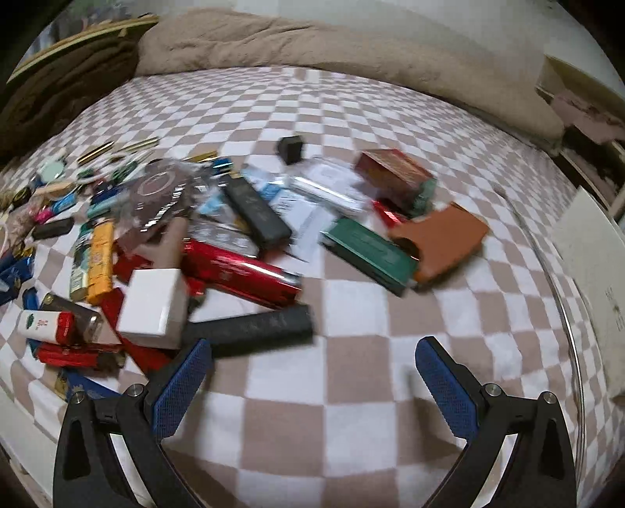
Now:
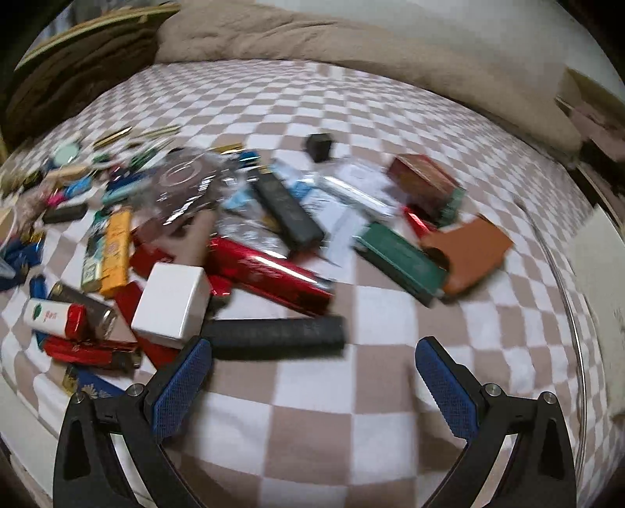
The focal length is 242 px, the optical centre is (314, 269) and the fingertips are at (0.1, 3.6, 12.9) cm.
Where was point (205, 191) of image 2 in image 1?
[179, 199]
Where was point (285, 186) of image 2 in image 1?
[256, 189]
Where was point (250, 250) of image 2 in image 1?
[222, 251]
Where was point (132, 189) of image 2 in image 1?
[114, 201]
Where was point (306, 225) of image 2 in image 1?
[274, 224]
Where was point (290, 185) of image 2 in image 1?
[260, 188]
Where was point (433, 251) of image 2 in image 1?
[403, 241]
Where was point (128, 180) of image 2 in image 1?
[111, 193]
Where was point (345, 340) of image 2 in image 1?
[314, 333]
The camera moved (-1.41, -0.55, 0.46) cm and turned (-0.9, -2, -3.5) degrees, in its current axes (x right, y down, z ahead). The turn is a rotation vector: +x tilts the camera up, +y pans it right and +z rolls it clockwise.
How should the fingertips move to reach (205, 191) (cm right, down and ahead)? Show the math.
In image 1: (179, 199)
Lens distortion: too large to triangulate
Depth ≈ 14.0 cm
Right of the camera ≈ -7.1 cm
Down from the camera ≈ -5.0 cm
Offset = (right, down, depth) - fingertips = (-7.1, -5.0, 14.0) - (0.1, 3.6, 12.9) = (-7.2, -8.6, 1.1) cm
Between the fingers? no
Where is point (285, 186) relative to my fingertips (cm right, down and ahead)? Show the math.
In image 1: (256, 189)
Lens distortion: too large to triangulate
Depth ≈ 16.4 cm
Right of the camera ≈ -2.1 cm
Down from the camera ≈ -5.9 cm
Offset = (right, down, depth) - fingertips = (-2.1, -5.9, 16.4) - (0.1, 3.6, 12.9) = (-2.2, -9.5, 3.5) cm
Between the fingers? no
